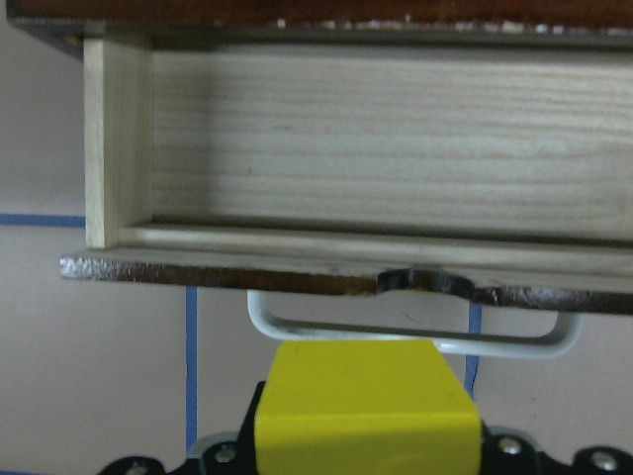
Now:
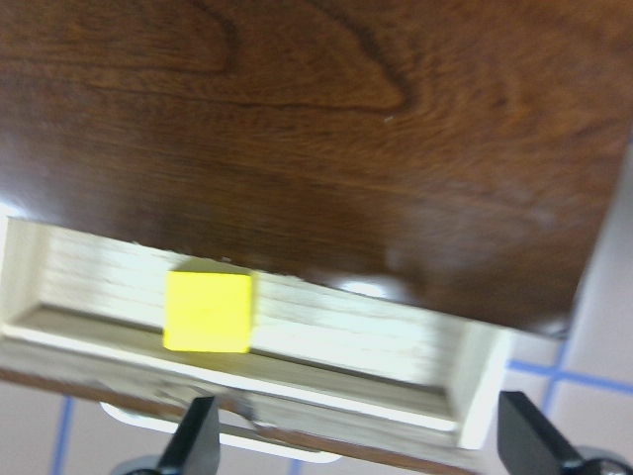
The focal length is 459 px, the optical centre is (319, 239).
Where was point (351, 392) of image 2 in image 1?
[576, 250]
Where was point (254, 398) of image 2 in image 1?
[454, 270]
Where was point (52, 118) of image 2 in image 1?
out of view
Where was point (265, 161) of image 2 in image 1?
out of view
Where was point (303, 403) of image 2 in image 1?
[518, 266]
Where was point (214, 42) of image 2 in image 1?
out of view
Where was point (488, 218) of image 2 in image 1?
out of view
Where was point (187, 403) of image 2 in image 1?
[372, 275]
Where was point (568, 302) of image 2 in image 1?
out of view
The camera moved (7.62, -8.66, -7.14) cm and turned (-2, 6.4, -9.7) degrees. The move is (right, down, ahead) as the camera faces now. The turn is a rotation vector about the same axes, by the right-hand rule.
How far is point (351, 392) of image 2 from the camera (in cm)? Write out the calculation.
Match in image 1: (576, 250)
Lens distortion: small
Without the rotation = (576, 250) rotated by (2, -6.4, 9.7) degrees = (508, 270)
Parallax in x = 508 - 351 = 157 px
Pixels from centre = 508 - 319 = 189 px
Depth = (focal length × move right - pixels from centre × move ahead) / parallax = (459 × 7.62 - 189 × (-7.14)) / 157 = (3497.58 - (-1349.46)) / 157 = 4847.04 / 157 = 30.9 cm
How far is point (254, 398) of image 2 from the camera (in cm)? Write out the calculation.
Match in image 1: (454, 270)
Lens distortion: small
Without the rotation = (454, 270) rotated by (2, -6.4, 9.7) degrees = (394, 271)
Parallax in x = 394 - 254 = 140 px
Pixels from centre = 394 - 319 = 75 px
Depth = (focal length × move right - pixels from centre × move ahead) / parallax = (459 × 7.62 - 75 × (-7.14)) / 140 = (3497.58 - (-535.5)) / 140 = 4033.08 / 140 = 28.8 cm
